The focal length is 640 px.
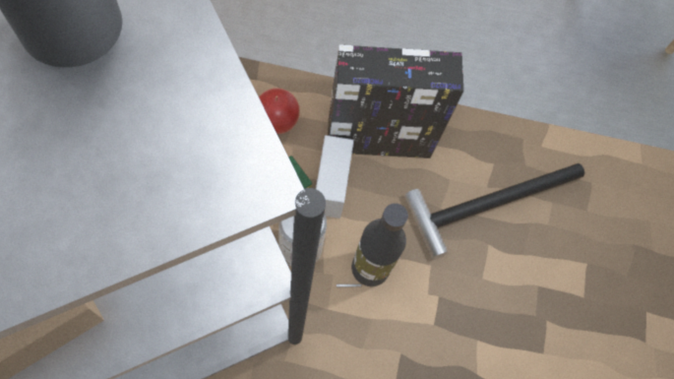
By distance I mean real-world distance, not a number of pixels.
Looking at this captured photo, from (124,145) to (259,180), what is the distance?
0.323 ft

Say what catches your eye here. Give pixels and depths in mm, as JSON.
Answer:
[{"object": "hammer", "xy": [480, 205], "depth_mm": 1010}, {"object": "block", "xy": [335, 173], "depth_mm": 961}, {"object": "box", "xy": [394, 98], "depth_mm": 892}, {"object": "bottle", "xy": [380, 246], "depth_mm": 823}]

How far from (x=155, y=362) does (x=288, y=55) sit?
122.1 centimetres

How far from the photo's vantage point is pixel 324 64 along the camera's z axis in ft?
6.286

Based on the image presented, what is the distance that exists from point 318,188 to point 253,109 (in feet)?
1.605

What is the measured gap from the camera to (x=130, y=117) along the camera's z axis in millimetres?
454

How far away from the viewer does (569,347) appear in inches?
37.73

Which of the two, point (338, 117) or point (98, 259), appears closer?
point (98, 259)

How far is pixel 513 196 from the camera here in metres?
1.022

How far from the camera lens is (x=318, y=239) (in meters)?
0.495

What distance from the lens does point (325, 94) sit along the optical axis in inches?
43.10

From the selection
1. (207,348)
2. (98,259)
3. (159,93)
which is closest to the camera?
(98,259)

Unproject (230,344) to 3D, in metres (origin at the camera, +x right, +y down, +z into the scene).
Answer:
(-0.152, 0.221, 0.906)

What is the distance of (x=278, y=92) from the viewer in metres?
1.014

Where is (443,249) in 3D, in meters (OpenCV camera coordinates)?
(0.161, 0.091, 0.974)

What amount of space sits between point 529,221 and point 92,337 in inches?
27.09

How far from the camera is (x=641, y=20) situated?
6.804ft
